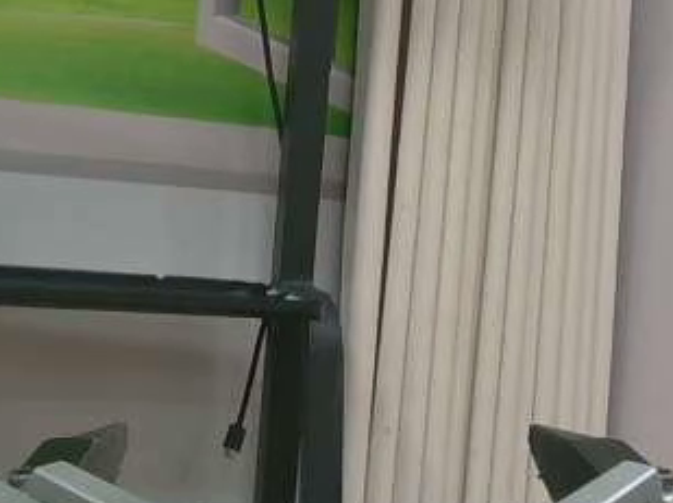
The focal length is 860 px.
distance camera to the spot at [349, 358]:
1009 mm.
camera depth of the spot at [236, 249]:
1081 mm.
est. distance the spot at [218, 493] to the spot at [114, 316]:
271 mm.
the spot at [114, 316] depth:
1023 mm.
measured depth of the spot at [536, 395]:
1078 mm.
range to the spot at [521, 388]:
1069 mm.
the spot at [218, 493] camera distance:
1094 mm.
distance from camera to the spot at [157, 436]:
1057 mm.
